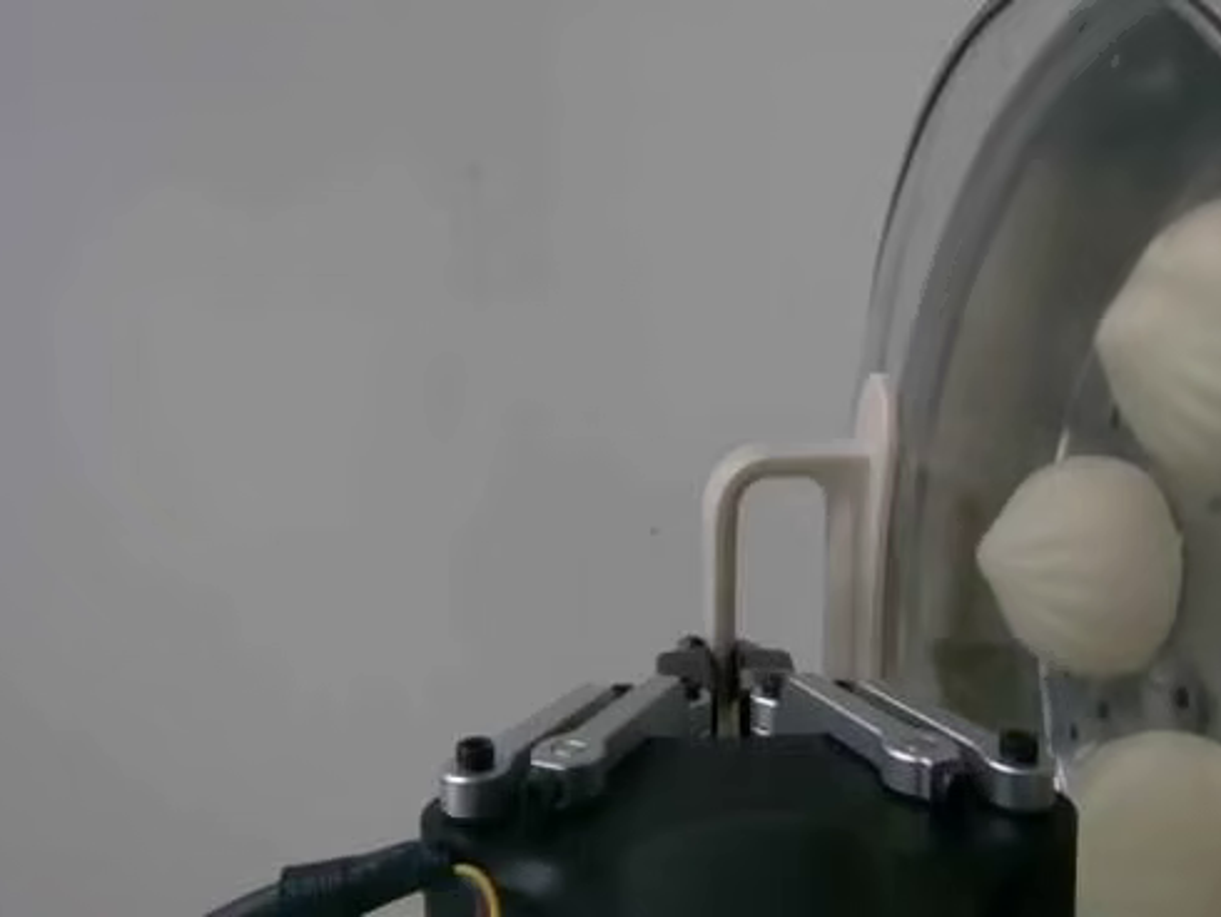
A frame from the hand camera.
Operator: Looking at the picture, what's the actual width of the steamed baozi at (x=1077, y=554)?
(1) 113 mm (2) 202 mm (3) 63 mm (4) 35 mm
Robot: 3
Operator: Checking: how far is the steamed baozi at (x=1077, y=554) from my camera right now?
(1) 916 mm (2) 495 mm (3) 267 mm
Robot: 3
